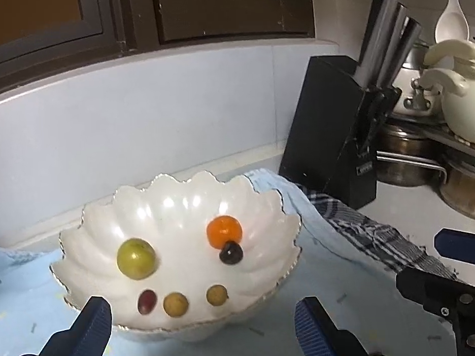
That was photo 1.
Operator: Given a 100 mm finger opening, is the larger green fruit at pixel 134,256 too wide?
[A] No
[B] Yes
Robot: A
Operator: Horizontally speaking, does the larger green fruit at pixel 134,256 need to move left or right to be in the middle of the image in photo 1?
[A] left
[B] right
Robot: B
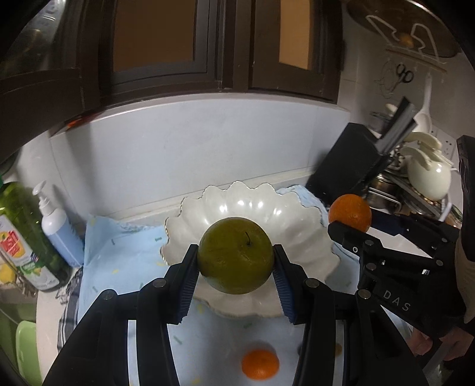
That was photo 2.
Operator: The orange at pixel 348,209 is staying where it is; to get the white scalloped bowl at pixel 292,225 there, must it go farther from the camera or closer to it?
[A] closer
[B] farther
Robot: A
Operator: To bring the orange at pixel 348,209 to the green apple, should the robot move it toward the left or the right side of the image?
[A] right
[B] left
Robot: B
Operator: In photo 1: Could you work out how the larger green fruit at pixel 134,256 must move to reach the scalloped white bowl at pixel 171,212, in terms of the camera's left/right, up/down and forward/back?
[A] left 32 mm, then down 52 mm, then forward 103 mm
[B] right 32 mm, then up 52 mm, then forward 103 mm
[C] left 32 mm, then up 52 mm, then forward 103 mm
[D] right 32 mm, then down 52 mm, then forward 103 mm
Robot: B
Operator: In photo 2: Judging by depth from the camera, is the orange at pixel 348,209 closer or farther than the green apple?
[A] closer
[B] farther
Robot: B
